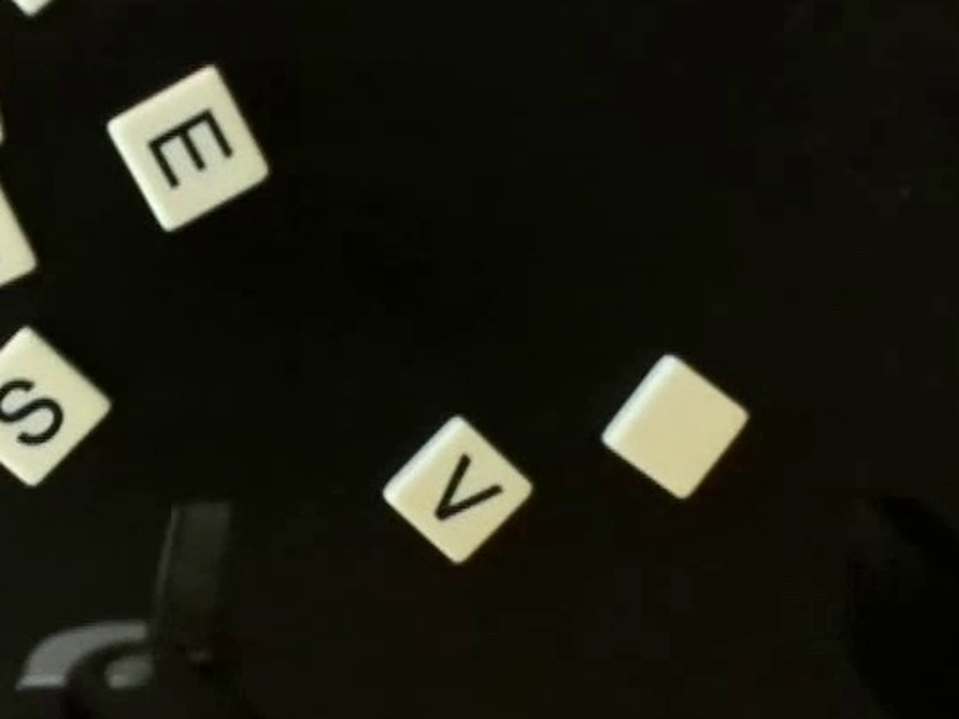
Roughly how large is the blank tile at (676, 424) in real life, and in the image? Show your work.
Physical size ≈ 2.0 cm
Edge pixels: (640, 473), (710, 381)
Apparent size = √((710 - 640)² + (473 - 381)²) = 116 px
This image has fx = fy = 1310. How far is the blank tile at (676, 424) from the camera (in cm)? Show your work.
Distance from the camera = focal length · physical size / apparent size = 1310 · 2.0 / 116 = 22.6 cm
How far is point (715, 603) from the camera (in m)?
0.238
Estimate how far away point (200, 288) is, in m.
0.209
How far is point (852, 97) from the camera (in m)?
0.216
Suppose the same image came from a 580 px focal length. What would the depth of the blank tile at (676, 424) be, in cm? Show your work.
Distance from the camera = focal length · physical size / apparent size = 580 · 2.0 / 116 = 10.0 cm
